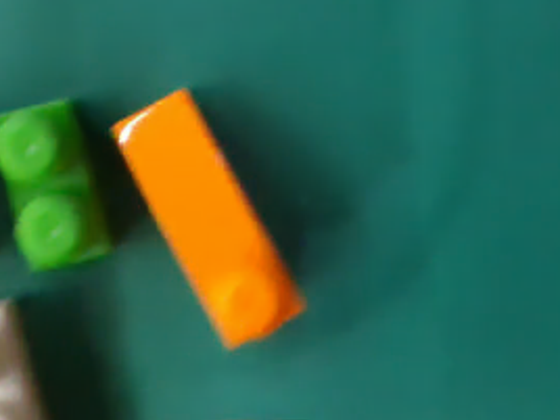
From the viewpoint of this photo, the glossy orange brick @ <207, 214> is 14 inches away.
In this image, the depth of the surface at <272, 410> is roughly 16 inches.
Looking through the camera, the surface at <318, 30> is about 15 inches away.
